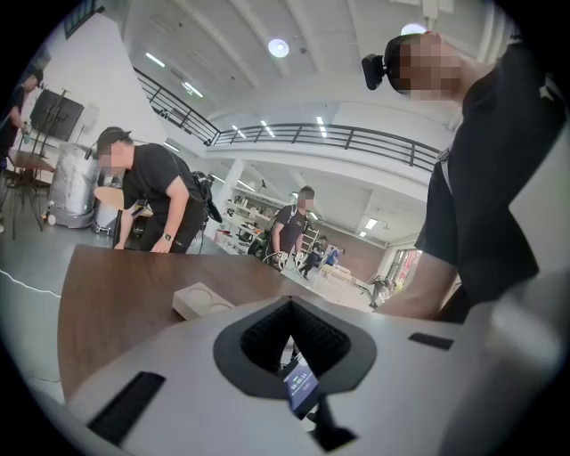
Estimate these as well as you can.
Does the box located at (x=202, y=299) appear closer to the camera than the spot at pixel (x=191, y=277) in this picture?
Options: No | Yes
Yes
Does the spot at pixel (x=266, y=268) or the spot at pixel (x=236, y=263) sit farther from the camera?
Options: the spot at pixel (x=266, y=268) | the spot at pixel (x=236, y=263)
the spot at pixel (x=266, y=268)
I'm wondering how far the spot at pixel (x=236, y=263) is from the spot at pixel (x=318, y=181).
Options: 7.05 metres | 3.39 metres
3.39 metres
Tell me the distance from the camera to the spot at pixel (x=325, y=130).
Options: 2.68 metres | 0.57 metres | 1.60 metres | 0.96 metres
2.68 metres
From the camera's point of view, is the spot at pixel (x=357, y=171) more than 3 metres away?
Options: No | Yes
No
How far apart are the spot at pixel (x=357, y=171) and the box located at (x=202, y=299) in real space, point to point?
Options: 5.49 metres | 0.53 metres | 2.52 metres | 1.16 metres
2.52 metres
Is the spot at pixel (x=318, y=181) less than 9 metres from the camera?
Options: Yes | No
Yes
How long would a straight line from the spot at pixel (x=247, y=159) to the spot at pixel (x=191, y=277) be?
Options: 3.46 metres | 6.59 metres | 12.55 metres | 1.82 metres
3.46 metres
